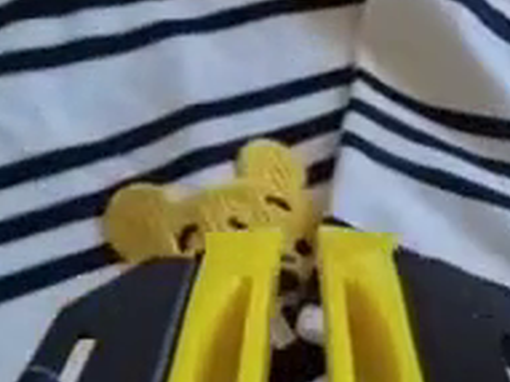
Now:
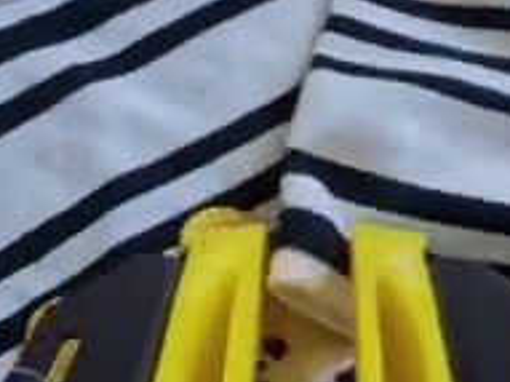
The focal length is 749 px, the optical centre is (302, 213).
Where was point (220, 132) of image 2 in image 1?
[273, 88]
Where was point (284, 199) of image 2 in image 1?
[320, 149]
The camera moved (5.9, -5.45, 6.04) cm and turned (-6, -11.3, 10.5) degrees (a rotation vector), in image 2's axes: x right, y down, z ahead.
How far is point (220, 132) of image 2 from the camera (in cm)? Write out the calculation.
Match in image 1: (273, 88)
Lens distortion: small
With the camera's turn undone = (273, 88) rotated by (6, 11.3, -10.5) degrees = (391, -2)
Parallax in x = 391 - 220 = 171 px
Pixels from centre = 391 - 302 = 89 px
Depth = (focal length · move right - pixels from centre · move ahead) / parallax = (749 · 5.9 - 89 · 6.04) / 171 = (4419.1 - 537.56) / 171 = 3881.54 / 171 = 22.7 cm
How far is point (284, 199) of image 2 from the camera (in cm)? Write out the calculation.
Match in image 1: (320, 149)
Lens distortion: small
With the camera's turn undone = (320, 149) rotated by (6, 11.3, -10.5) degrees = (451, 51)
Parallax in x = 451 - 284 = 167 px
Pixels from centre = 451 - 302 = 149 px
Depth = (focal length · move right - pixels from centre · move ahead) / parallax = (749 · 5.9 - 149 · 6.04) / 167 = (4419.1 - 899.96) / 167 = 3519.14 / 167 = 21.1 cm
